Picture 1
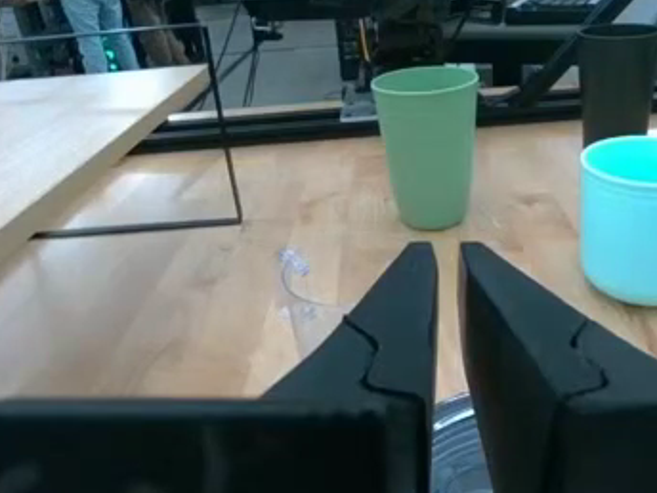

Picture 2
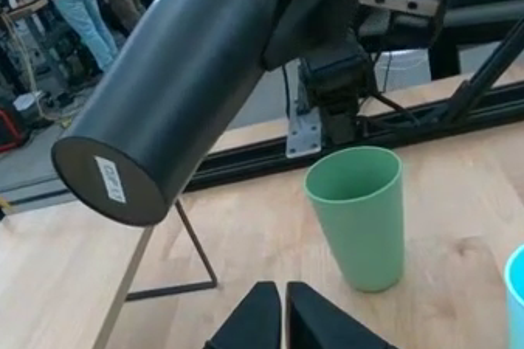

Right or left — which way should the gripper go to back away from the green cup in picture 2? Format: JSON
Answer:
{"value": "left"}
